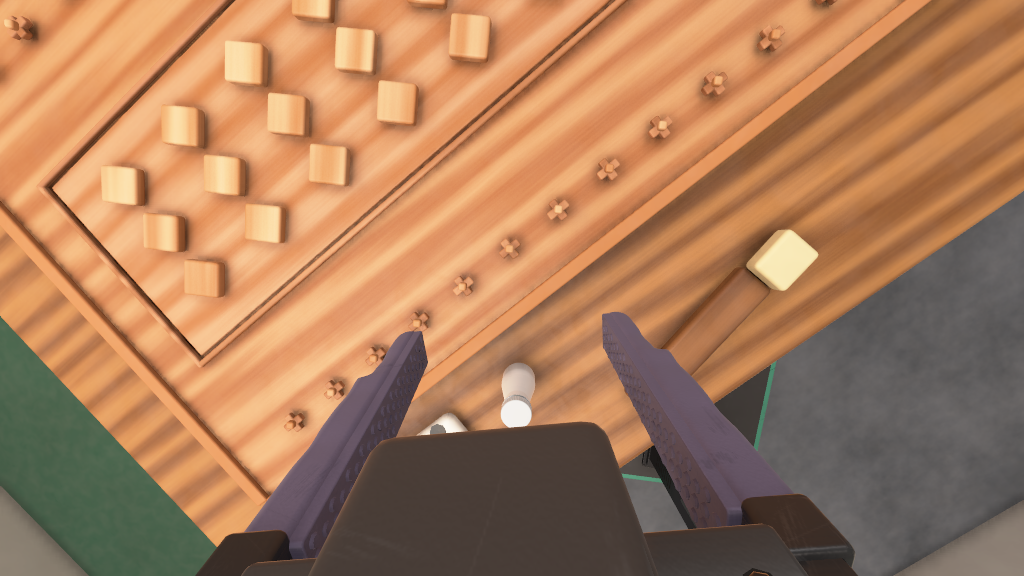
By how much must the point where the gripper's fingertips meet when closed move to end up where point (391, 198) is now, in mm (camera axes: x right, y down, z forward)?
(-147, -132, 275)

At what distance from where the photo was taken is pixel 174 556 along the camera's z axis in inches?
54.90

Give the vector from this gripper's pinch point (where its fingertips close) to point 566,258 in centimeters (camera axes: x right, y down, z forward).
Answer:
(6.7, -6.0, 28.3)

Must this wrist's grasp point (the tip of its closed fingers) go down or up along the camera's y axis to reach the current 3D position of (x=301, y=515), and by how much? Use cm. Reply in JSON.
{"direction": "down", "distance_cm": 2.4}

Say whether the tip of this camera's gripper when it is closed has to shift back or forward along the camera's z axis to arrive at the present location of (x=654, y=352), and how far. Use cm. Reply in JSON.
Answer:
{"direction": "back", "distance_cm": 4.3}

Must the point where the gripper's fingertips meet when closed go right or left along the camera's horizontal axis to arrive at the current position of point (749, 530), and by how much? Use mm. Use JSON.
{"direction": "right", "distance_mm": 34}

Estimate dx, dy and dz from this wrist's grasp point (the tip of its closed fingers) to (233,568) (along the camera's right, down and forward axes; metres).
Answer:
(-0.049, 0.026, -0.103)

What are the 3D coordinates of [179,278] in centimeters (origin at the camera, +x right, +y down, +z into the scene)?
(-42.9, -1.2, 47.0)

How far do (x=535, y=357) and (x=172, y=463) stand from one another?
56.7 cm

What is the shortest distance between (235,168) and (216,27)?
0.542 ft

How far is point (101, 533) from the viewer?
1.396 m

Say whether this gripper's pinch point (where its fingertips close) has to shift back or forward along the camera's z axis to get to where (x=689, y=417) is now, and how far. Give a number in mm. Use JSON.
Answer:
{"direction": "back", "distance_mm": 75}

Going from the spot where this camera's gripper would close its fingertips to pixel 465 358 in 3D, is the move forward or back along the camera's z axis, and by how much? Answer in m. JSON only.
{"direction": "forward", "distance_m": 0.296}

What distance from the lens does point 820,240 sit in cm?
46.2

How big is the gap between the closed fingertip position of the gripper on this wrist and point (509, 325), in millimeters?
289

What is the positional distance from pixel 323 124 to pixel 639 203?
0.391 metres

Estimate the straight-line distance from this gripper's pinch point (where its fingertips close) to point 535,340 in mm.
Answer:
334

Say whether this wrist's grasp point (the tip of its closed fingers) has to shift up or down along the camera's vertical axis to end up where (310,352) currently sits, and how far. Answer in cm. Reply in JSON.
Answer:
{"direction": "down", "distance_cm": 6.2}

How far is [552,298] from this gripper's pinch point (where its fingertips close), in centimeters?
32.5

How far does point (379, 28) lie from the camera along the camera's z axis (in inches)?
16.57
